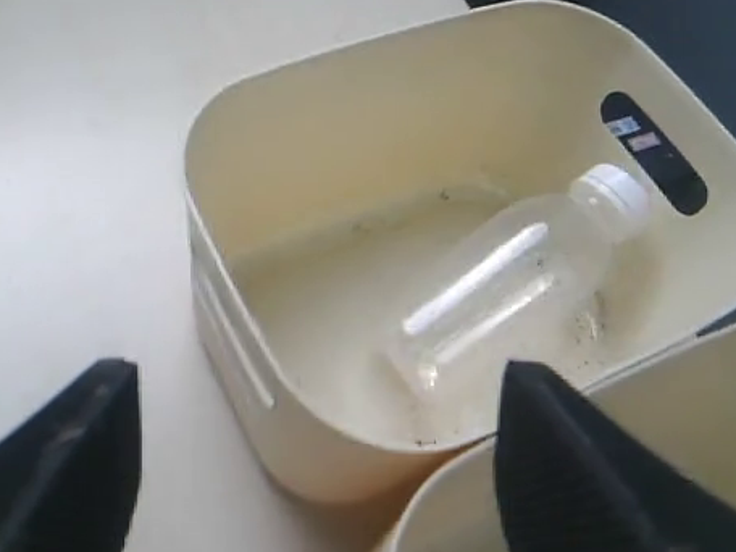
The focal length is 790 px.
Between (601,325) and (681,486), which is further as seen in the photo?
(601,325)

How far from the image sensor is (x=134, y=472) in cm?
11.6

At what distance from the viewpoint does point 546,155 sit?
1.528ft

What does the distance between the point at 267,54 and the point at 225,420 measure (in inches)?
9.90

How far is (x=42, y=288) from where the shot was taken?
41.8 cm

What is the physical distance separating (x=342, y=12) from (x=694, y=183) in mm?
279

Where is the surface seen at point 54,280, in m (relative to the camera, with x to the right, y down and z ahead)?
(-0.168, 0.002, 0.421)

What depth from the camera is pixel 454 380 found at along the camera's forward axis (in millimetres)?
438

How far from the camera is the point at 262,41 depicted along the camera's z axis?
20.83 inches

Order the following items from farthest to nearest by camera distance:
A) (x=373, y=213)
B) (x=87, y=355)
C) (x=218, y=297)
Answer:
1. (x=373, y=213)
2. (x=87, y=355)
3. (x=218, y=297)

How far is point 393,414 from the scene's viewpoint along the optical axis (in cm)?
42.4

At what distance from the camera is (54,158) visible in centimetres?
45.5

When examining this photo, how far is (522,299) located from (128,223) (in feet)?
0.755

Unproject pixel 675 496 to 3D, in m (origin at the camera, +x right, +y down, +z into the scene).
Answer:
(0.031, 0.022, 0.085)

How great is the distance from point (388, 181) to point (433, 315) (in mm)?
82

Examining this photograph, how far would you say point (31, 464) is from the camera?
86 millimetres

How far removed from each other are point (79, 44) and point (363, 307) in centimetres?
25.3

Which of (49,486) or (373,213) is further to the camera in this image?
(373,213)

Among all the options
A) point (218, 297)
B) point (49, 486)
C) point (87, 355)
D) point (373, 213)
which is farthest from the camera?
point (373, 213)

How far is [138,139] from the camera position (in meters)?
0.473

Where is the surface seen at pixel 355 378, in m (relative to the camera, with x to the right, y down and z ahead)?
(-0.007, 0.054, 0.429)

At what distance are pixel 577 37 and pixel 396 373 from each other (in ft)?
0.650
